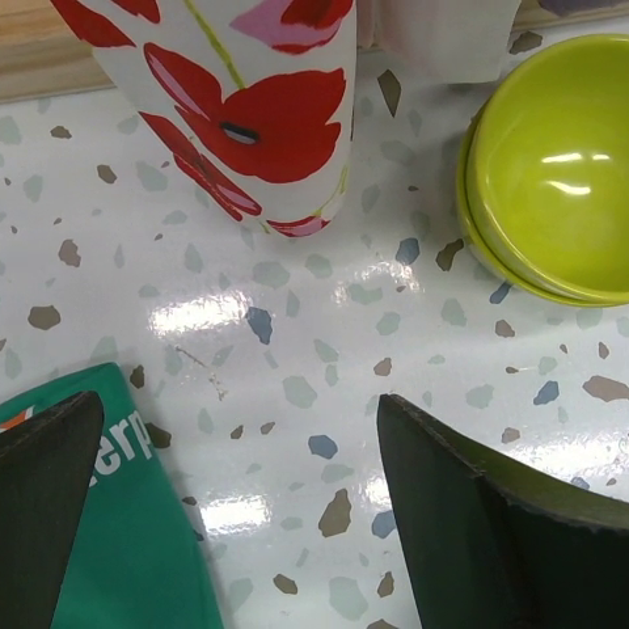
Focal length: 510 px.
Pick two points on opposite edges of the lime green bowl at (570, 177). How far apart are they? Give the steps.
Real size ≈ 10.7 cm
Edge pixels: (571, 39), (571, 296)
Apparent size = 296 - 39 = 257 px
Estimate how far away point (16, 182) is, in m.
0.297
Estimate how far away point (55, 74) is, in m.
0.277
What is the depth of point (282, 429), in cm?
27.5
